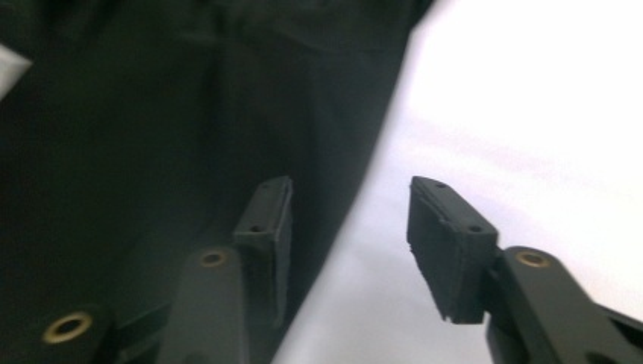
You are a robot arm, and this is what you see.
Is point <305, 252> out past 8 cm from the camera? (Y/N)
Y.
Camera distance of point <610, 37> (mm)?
About 199 mm.
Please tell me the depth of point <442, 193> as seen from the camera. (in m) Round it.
About 0.09 m.
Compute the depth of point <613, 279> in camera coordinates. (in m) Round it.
About 0.14 m.
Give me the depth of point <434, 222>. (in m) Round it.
About 0.08 m.
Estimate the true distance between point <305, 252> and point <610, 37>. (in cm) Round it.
About 22 cm.
